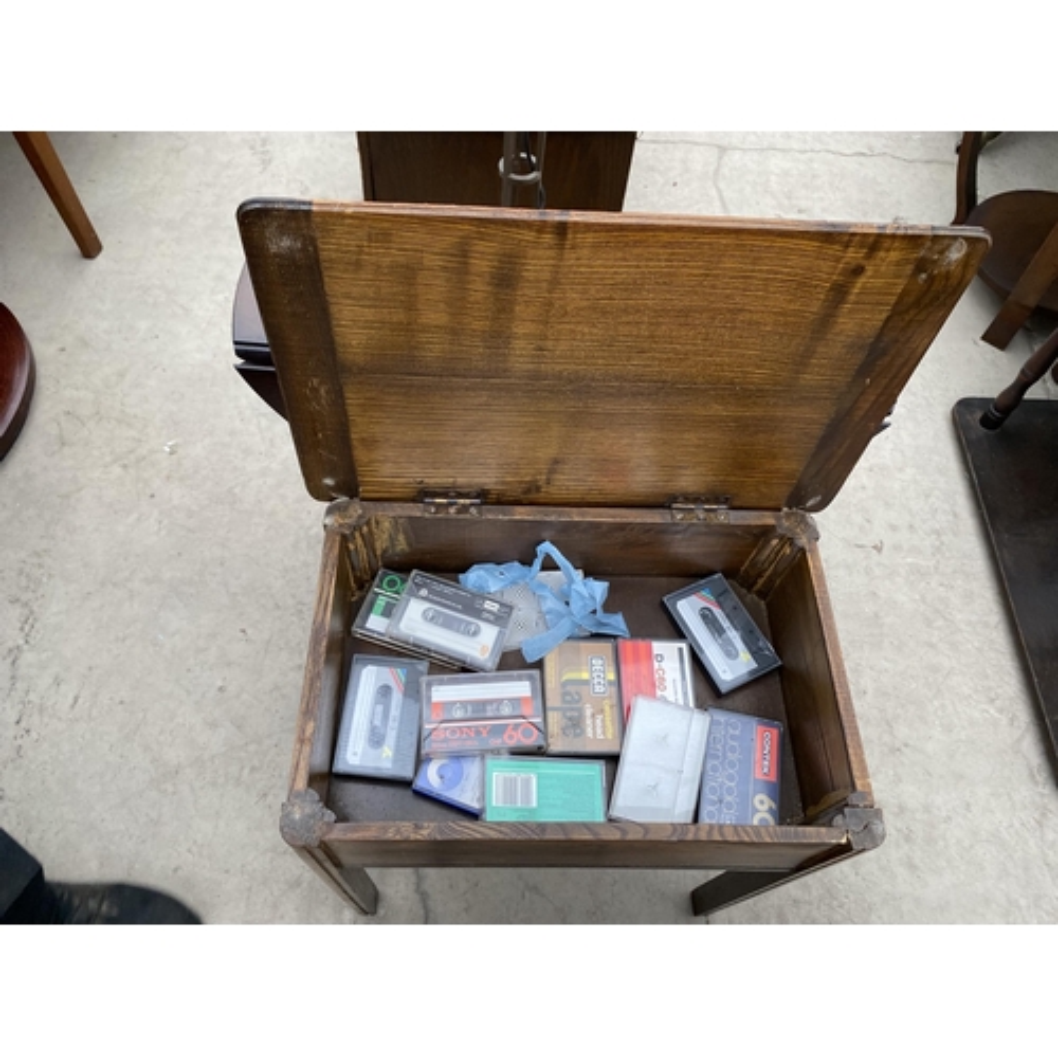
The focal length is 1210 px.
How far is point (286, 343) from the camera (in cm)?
91.1
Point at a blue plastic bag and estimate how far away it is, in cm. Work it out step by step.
Pixel: (553, 602)
Edge pixels: (470, 568), (627, 631)
Size in the image = √((627 - 470)² + (631 - 568)²) = 169 px
Physical size ≈ 15.8 cm
Depth = focal length × physical size / size in the image = 1210 × 15.8 / 169 = 113.1 cm
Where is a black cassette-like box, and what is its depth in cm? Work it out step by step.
Pixel: (722, 633)
Edge pixels: (688, 587), (756, 678)
Size in the image = √((756 - 688)² + (678 - 587)²) = 114 px
Physical size ≈ 10.6 cm
Depth = focal length × physical size / size in the image = 1210 × 10.6 / 114 = 112.5 cm
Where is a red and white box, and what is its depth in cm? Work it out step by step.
Pixel: (654, 671)
Edge pixels: (618, 665), (690, 676)
Size in the image = √((690 - 618)² + (676 - 665)²) = 73 px
Physical size ≈ 6.7 cm
Depth = focal length × physical size / size in the image = 1210 × 6.7 / 73 = 111.1 cm
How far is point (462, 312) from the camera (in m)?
0.889
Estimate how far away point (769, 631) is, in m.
1.155
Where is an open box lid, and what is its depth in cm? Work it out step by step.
Pixel: (589, 352)
Edge pixels: (271, 345), (925, 345)
Size in the image = 925 - 271 = 654 px
Physical size ≈ 49.4 cm
Depth = focal length × physical size / size in the image = 1210 × 49.4 / 654 = 91.4 cm
